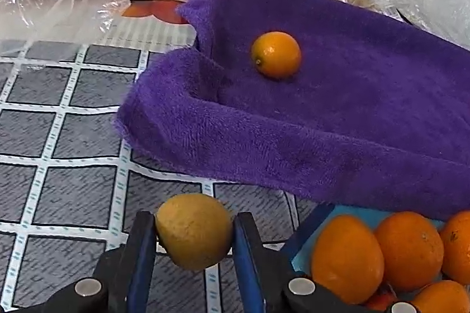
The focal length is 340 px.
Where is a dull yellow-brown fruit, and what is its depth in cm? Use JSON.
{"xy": [193, 226], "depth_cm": 10.7}
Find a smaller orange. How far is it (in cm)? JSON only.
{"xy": [274, 50], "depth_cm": 21.5}
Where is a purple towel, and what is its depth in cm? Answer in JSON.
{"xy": [376, 123], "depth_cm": 21.2}
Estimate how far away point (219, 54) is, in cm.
22.3
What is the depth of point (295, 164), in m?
0.154
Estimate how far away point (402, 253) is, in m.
0.121
